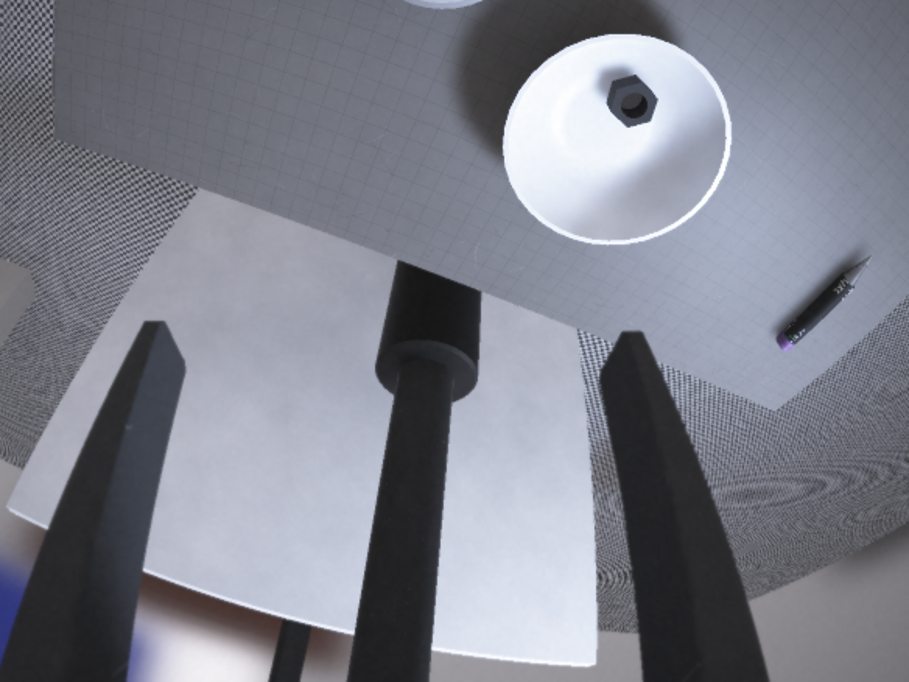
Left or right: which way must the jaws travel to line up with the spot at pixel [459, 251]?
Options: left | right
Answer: right
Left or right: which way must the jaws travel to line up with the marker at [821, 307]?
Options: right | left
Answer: right
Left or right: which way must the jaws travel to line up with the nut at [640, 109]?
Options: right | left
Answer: right
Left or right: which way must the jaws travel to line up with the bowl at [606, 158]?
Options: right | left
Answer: right
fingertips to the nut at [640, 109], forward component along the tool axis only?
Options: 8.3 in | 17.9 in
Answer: 8.3 in
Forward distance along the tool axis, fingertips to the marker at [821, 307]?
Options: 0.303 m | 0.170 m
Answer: 0.170 m
